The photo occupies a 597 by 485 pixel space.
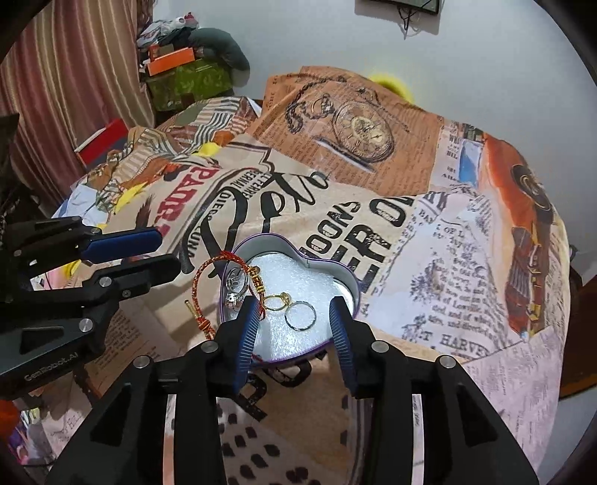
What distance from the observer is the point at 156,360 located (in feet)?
0.479

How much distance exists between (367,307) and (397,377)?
11.7cm

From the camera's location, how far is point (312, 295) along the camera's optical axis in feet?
0.537

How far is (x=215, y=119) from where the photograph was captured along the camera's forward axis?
2.527 feet

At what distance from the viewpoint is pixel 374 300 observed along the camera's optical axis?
176 millimetres

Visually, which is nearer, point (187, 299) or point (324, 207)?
point (187, 299)

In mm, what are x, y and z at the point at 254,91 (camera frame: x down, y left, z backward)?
(-1063, 250, -1313)

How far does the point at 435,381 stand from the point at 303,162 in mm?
362

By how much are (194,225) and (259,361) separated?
148 mm

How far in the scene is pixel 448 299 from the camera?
0.163 metres

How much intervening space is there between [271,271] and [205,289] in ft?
0.213

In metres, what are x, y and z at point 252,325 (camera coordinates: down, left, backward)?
(0.037, 0.018, -0.104)

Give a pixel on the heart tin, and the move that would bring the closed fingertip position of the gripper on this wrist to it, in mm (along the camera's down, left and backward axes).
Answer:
(351, 276), offset (-16, -41, -27)

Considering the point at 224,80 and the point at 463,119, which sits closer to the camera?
the point at 463,119

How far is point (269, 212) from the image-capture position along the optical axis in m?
0.237

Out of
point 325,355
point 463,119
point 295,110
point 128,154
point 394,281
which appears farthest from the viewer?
point 463,119

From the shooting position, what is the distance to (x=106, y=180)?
549 millimetres

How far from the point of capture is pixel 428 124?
43.9cm
